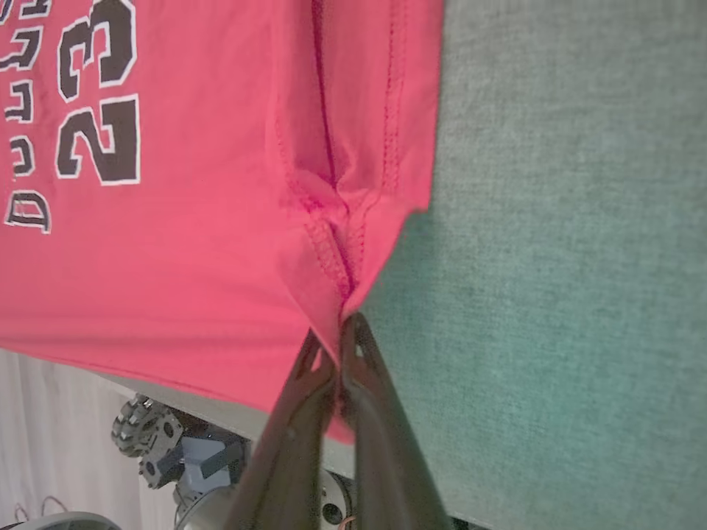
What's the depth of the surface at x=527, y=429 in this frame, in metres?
0.127 metres
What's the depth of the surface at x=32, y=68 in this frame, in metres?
0.232 metres
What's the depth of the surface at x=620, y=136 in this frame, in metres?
0.105 metres
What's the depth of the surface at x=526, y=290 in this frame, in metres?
0.119 metres
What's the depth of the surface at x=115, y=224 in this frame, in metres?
0.203 metres
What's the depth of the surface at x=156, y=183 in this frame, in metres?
0.189 metres
